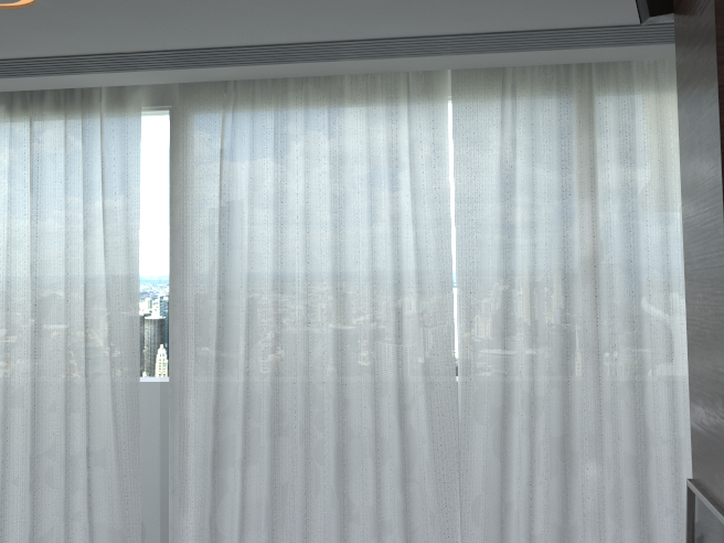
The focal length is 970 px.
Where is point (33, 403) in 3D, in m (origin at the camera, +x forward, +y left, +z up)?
(4.04, 1.35, -0.54)

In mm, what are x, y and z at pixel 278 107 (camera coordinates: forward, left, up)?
(3874, 333, 656)

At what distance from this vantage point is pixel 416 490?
3.79 m

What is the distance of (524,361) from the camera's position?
376 cm

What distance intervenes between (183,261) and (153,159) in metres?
0.50

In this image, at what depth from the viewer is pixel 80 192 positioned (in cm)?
411

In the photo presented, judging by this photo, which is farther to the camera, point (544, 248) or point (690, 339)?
point (544, 248)

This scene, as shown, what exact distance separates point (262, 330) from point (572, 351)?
1.22 metres

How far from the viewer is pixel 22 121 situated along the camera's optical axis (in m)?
4.16

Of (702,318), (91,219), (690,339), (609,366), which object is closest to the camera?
(702,318)

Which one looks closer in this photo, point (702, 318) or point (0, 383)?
point (702, 318)

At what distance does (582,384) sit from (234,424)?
4.50 ft

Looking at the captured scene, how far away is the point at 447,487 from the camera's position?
3763 mm

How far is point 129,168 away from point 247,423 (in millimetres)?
1160

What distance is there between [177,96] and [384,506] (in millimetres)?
1883

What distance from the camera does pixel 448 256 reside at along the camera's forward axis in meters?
3.78

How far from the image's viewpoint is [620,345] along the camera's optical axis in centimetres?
370

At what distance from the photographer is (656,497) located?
3669mm

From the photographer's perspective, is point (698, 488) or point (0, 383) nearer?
point (698, 488)

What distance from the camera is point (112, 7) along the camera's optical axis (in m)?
2.89

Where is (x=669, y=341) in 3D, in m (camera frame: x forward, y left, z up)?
(3.64, -1.14, -0.26)

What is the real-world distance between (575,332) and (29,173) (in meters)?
2.37

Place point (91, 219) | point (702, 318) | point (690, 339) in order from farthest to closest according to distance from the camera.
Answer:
1. point (91, 219)
2. point (690, 339)
3. point (702, 318)
